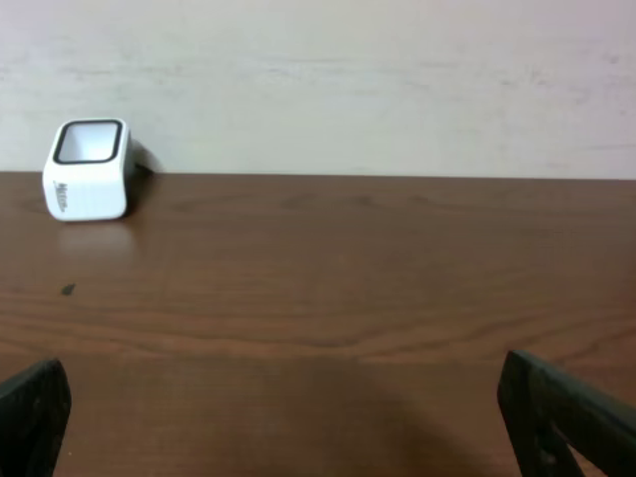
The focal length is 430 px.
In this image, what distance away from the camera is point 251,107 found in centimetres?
56.4

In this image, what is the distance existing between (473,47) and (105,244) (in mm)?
492

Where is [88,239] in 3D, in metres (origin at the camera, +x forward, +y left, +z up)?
(0.440, 0.248, -0.001)

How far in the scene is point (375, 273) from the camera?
1.360 feet

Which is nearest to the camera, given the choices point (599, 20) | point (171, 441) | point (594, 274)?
point (171, 441)

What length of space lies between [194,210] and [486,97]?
40.2cm

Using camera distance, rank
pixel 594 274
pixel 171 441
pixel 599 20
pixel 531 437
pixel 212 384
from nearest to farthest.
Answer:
pixel 531 437 → pixel 171 441 → pixel 212 384 → pixel 594 274 → pixel 599 20

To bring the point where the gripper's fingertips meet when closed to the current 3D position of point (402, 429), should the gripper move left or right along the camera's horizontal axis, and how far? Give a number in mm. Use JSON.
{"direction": "right", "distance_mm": 61}

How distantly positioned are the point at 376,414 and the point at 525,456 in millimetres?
204

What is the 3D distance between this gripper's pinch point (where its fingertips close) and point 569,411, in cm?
5.5

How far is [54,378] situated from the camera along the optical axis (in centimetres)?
8.4

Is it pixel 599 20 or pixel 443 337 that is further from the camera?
pixel 599 20

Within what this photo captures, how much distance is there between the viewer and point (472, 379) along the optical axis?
31.2 cm

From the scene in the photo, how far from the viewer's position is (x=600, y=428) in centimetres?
7.1

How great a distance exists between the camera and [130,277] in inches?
15.28

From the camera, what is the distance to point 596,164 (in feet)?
2.088

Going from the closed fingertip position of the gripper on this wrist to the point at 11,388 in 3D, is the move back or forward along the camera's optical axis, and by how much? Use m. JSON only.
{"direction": "back", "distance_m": 0.020}

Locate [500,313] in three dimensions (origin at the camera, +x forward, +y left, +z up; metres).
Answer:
(0.376, -0.151, -0.063)

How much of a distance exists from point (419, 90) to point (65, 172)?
439mm

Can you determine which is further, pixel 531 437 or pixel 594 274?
pixel 594 274

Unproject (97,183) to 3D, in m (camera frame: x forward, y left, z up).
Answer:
(0.448, 0.241, 0.060)

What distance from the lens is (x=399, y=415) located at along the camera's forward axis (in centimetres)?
28.3

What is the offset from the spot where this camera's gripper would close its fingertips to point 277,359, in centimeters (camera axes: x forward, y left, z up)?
(22.0, 2.1, -5.4)

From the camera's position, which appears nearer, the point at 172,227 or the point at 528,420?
the point at 528,420

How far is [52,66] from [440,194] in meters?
0.528

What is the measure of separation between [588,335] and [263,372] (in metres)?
0.258

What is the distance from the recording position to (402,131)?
59.4cm
